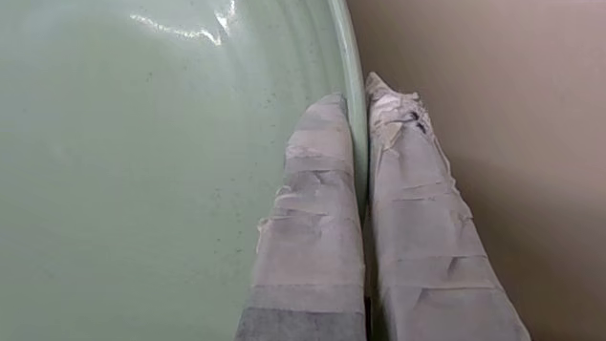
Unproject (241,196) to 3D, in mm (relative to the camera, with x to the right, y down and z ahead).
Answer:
(-16, 7, 165)

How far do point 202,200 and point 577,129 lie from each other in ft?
0.339

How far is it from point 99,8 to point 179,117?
40 mm

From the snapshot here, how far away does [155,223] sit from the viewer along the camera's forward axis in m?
0.175

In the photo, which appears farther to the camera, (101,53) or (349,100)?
(101,53)

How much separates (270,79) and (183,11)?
3.3cm

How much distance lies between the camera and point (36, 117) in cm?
18.4

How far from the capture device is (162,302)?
17.5 centimetres

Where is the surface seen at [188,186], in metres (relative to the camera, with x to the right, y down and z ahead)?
(-0.032, 0.004, 0.171)

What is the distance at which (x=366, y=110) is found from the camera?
126 mm

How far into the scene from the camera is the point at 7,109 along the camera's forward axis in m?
0.187

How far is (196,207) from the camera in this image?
0.170m

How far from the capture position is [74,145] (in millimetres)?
181

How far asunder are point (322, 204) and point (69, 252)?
0.365ft

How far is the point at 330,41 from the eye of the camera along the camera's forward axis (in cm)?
13.9

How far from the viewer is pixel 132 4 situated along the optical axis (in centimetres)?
17.1

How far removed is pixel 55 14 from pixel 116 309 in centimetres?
8.8

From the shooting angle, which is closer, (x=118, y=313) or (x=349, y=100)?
(x=349, y=100)

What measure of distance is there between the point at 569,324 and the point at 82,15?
0.161 meters

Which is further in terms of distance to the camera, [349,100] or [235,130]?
[235,130]

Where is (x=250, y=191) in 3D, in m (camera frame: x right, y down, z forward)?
(-0.014, 0.006, 0.164)
